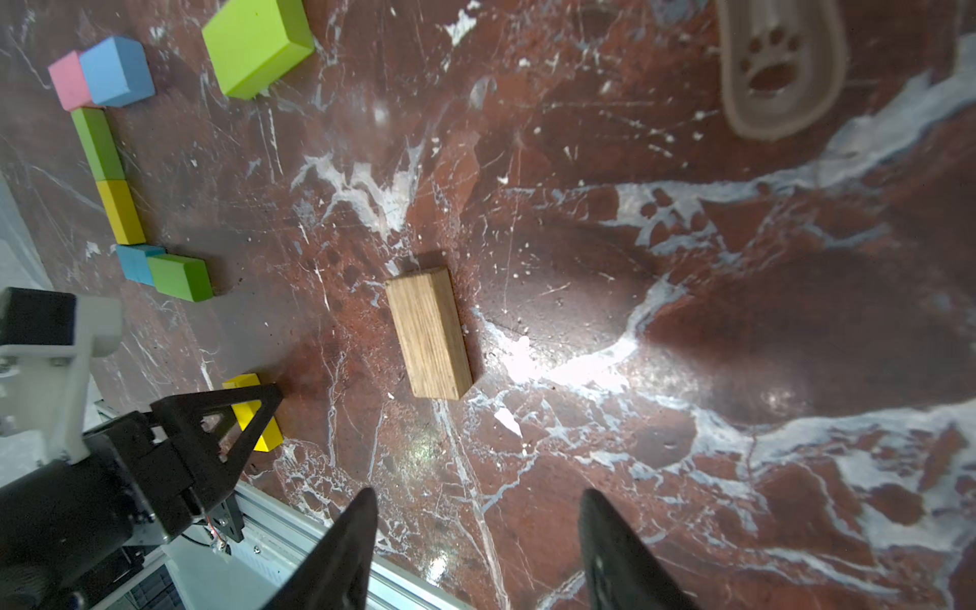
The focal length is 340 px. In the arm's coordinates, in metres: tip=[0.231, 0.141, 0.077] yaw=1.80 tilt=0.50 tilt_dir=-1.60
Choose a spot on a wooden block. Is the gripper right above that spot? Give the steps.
Wooden block: at (428, 334)
Going straight down, the gripper lands at: (555, 375)
Gap right in the image ≈ -0.059 m
Gap up in the image ≈ 0.013 m
Image right, in the arm's axes = (cos(yaw), sin(yaw)) = (cos(1.80), sin(1.80)) = (-0.227, 0.974)
Image up, in the arm's axes = (-sin(yaw), cos(yaw)) = (-0.974, -0.227)
Move = gap right · image right + gap up · image up = -0.059 · (-0.227, 0.974) + 0.013 · (-0.974, -0.227) = (0.001, -0.060) m
New position = tip + move = (0.231, 0.141) + (0.001, -0.060) = (0.232, 0.081) m
Distance to move = √(0.001² + (-0.060)²) = 0.060 m
Lined up (within 0.02 m)? 0.060 ≥ 0.02, so no
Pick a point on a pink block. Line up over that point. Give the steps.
Pink block: at (69, 80)
Going straight down, the gripper lands at: (555, 375)
Gap right in the image ≈ -0.377 m
Gap up in the image ≈ 0.142 m
Image right, in the arm's axes = (cos(yaw), sin(yaw)) = (cos(1.80), sin(1.80)) = (-0.227, 0.974)
Image up, in the arm's axes = (-sin(yaw), cos(yaw)) = (-0.974, -0.227)
Move = gap right · image right + gap up · image up = -0.377 · (-0.227, 0.974) + 0.142 · (-0.974, -0.227) = (-0.053, -0.399) m
New position = tip + move = (0.231, 0.141) + (-0.053, -0.399) = (0.178, -0.258) m
Distance to move = √((-0.053)² + (-0.399)²) = 0.403 m
Lined up before moving (within 0.02 m)? 0.403 ≥ 0.02, so no
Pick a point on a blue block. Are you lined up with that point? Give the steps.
Blue block: at (115, 72)
Going straight down, the gripper lands at: (555, 375)
Gap right in the image ≈ -0.300 m
Gap up in the image ≈ 0.140 m
Image right, in the arm's axes = (cos(yaw), sin(yaw)) = (cos(1.80), sin(1.80)) = (-0.227, 0.974)
Image up, in the arm's axes = (-sin(yaw), cos(yaw)) = (-0.974, -0.227)
Move = gap right · image right + gap up · image up = -0.300 · (-0.227, 0.974) + 0.140 · (-0.974, -0.227) = (-0.068, -0.324) m
New position = tip + move = (0.231, 0.141) + (-0.068, -0.324) = (0.163, -0.183) m
Distance to move = √((-0.068)² + (-0.324)²) = 0.331 m
Lined up (within 0.02 m)? 0.331 ≥ 0.02, so no
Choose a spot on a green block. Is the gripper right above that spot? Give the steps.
Green block: at (97, 143)
Going straight down, the gripper lands at: (555, 375)
Gap right in the image ≈ -0.381 m
Gap up in the image ≈ 0.102 m
Image right, in the arm's axes = (cos(yaw), sin(yaw)) = (cos(1.80), sin(1.80)) = (-0.227, 0.974)
Image up, in the arm's axes = (-sin(yaw), cos(yaw)) = (-0.974, -0.227)
Move = gap right · image right + gap up · image up = -0.381 · (-0.227, 0.974) + 0.102 · (-0.974, -0.227) = (-0.013, -0.394) m
New position = tip + move = (0.231, 0.141) + (-0.013, -0.394) = (0.218, -0.253) m
Distance to move = √((-0.013)² + (-0.394)²) = 0.394 m
Lined up (within 0.02 m)? 0.394 ≥ 0.02, so no
